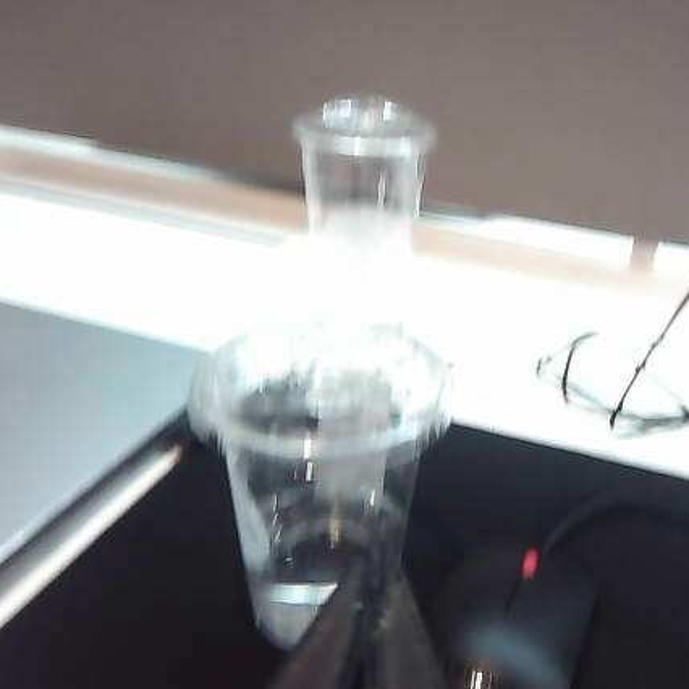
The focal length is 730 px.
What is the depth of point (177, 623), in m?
0.296
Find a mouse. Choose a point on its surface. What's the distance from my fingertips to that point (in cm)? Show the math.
Where the fingertips would meet: at (378, 592), depth ≈ 9.6 cm
Mouse: at (515, 607), depth ≈ 28.1 cm
Forward = object depth - fingertip depth = 28.1 - 9.6 = 18.5 cm
Right of the fingertips ≈ 3.5 cm
Down from the fingertips ≈ 7.7 cm
Total distance = sqrt(forward^2 + right^2 + down^2) = sqrt(18.5^2 + 3.5^2 + 7.7^2) = 20.3 cm
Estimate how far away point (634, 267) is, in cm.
70.1
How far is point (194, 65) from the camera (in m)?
0.780
